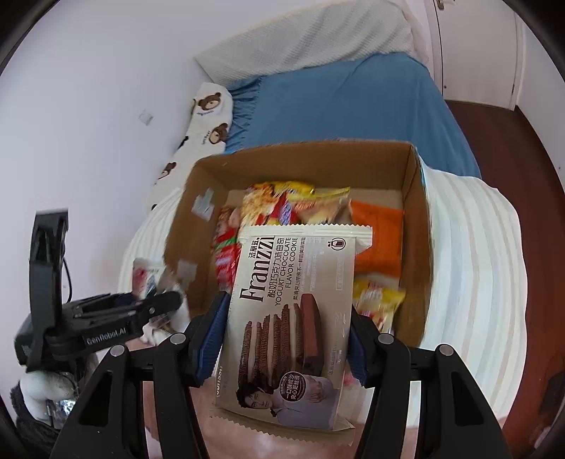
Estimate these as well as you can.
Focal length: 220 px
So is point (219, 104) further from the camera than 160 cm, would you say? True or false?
false
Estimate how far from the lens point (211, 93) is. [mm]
about 1091 mm
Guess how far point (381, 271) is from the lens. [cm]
about 23.9 cm
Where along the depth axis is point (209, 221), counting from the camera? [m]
about 0.366 m
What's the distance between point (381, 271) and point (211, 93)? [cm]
about 138.2 cm
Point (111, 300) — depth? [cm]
about 17.2 cm
